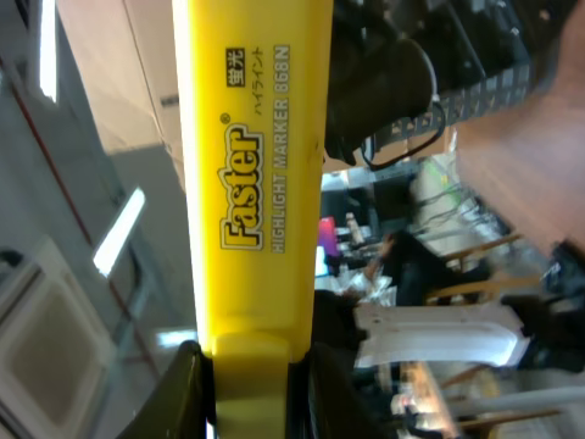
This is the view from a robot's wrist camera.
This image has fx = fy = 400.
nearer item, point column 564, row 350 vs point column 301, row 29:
point column 301, row 29
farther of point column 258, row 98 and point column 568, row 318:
point column 568, row 318
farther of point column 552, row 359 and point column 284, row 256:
point column 552, row 359
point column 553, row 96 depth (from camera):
59 cm
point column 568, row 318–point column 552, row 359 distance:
7 cm
